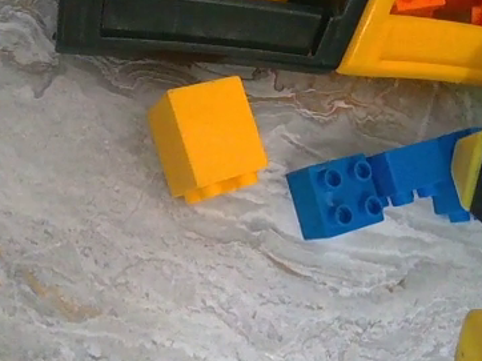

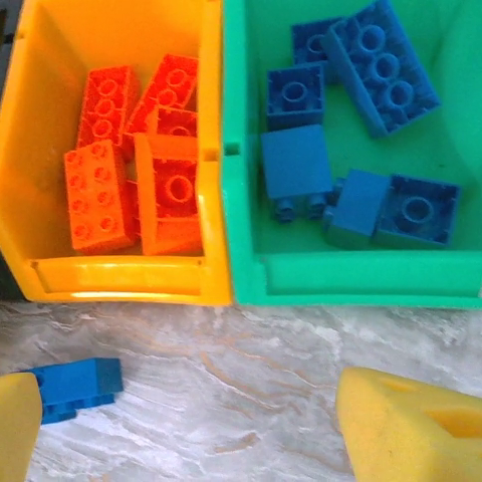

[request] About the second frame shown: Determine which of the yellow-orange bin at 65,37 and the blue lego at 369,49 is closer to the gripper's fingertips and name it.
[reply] the blue lego
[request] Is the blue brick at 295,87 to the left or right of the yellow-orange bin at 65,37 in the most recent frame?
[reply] right
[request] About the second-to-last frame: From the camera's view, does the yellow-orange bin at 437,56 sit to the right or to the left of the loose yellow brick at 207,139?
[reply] right
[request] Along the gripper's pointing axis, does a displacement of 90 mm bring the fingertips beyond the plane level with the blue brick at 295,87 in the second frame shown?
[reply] no
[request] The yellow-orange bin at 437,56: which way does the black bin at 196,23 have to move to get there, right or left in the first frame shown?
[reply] right
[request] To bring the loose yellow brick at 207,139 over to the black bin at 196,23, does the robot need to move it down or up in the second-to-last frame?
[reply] up
